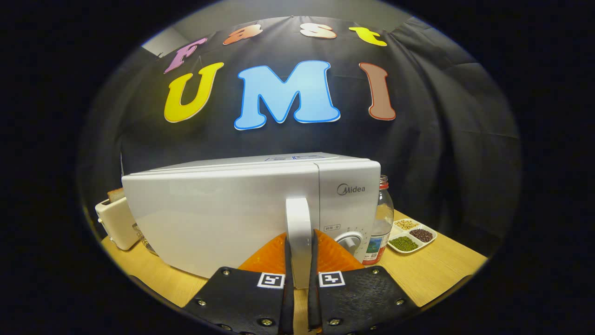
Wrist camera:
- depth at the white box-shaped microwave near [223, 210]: 13.3 centimeters
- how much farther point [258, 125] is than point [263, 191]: 31.0 centimeters
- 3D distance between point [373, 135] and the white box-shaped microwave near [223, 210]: 51.9 centimeters
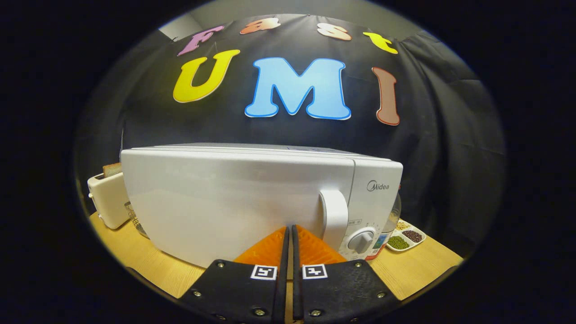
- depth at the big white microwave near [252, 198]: 12.4 centimeters
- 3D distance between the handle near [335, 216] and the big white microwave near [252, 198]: 7.2 centimeters
